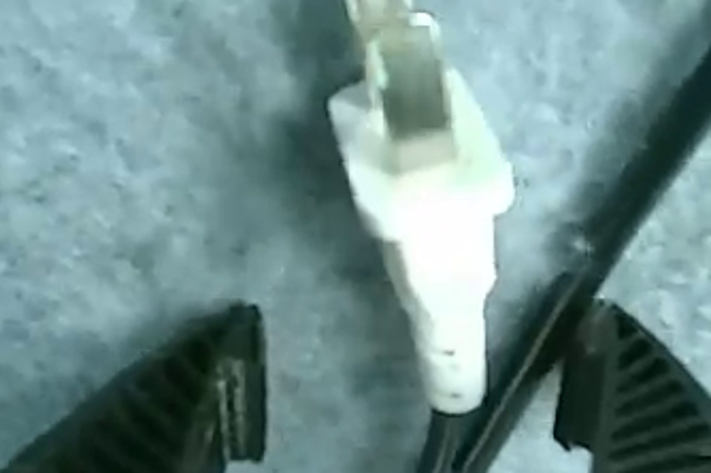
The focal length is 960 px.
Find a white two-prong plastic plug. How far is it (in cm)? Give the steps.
Position in the image: (431, 177)
Endpoints: (360, 210), (502, 157)
Apparent size = √((502 − 360)² + (210 − 157)²) = 152 px
Real size ≈ 1.5 cm
Distance from the camera = focal length × real size ÷ apparent size = 960 × 1.5 ÷ 152 = 9.5 cm
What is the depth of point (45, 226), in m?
0.113
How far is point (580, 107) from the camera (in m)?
0.103
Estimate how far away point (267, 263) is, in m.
0.114
